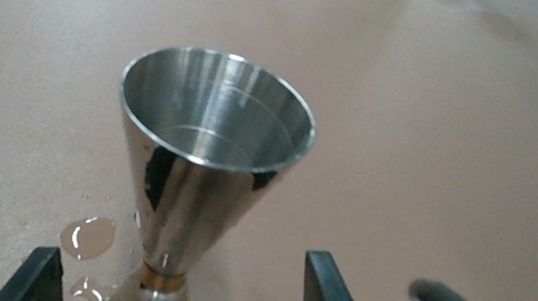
**Could you estimate how far the metal jigger at (218, 127) is from the camera? (in centimeters) No need to be exact.**
By my estimate, the metal jigger at (218, 127) is 15 cm from the camera.

**Do I correct left or right to get aligned with the metal jigger at (218, 127)?**
To line up with the metal jigger at (218, 127), the gripper must shift right.

